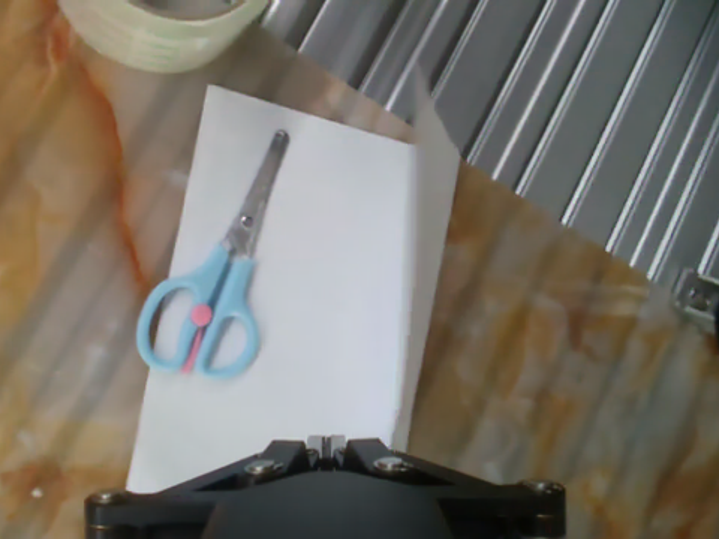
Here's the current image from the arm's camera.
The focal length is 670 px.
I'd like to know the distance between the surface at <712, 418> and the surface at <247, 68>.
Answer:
15.4 inches.
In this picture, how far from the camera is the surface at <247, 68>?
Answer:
13.3 inches.
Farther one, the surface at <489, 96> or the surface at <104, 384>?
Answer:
The surface at <489, 96>.
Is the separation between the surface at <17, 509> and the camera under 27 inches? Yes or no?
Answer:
Yes.
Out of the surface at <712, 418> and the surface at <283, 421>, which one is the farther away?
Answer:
The surface at <712, 418>.
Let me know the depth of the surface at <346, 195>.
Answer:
14.2 inches.
